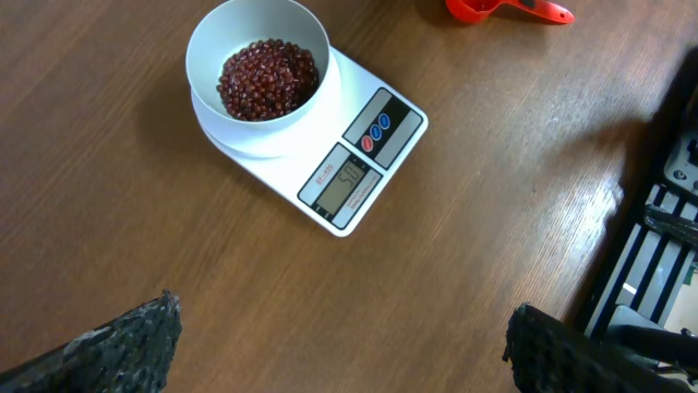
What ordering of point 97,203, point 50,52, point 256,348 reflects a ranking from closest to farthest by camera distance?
1. point 256,348
2. point 97,203
3. point 50,52

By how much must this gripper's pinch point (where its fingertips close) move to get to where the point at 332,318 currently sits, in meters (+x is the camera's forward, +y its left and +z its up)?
(0.239, 0.016, -0.080)

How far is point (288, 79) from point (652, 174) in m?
0.376

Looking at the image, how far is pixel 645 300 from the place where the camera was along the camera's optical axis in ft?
1.076

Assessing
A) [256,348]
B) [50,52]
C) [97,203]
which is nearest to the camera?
[256,348]

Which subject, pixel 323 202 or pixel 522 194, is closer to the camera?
pixel 323 202

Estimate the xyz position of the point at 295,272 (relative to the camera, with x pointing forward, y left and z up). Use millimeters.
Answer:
(342, 53, -72)

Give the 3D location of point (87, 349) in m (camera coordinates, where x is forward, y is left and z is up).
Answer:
(0.065, 0.049, -0.028)

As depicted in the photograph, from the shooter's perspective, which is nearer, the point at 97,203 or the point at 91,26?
the point at 97,203

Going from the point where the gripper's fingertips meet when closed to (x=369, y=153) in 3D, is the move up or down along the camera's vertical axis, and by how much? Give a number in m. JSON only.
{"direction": "up", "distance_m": 0.077}

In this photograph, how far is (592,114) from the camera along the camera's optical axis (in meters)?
0.382

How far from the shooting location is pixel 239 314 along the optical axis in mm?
333

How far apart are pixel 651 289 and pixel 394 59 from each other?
0.341 metres

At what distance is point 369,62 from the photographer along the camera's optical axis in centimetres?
38.9

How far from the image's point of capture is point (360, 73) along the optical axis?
1.182 ft

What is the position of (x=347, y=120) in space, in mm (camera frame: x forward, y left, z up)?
(351, 2, 76)

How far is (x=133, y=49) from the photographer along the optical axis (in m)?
0.389

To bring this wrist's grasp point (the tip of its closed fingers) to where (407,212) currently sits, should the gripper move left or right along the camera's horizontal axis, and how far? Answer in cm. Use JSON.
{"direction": "right", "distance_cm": 5.9}

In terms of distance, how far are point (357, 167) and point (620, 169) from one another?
279 mm

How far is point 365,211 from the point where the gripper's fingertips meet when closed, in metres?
0.247

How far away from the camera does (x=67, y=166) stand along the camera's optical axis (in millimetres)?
361

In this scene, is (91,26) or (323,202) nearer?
(323,202)

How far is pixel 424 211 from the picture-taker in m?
0.357

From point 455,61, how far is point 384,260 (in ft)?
0.761

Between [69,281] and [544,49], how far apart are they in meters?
0.552

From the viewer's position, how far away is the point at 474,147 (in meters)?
0.371

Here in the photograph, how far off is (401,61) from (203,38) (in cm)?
20.3
